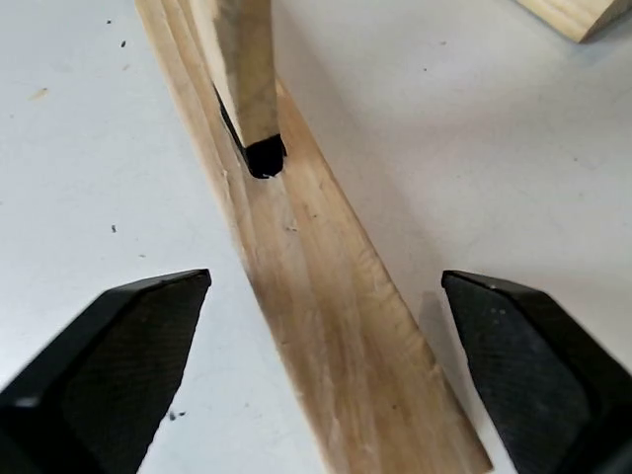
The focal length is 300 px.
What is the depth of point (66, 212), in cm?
12.0
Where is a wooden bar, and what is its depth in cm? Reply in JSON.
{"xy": [382, 410], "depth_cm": 8.1}
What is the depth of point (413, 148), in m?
0.12
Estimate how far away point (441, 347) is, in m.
0.10
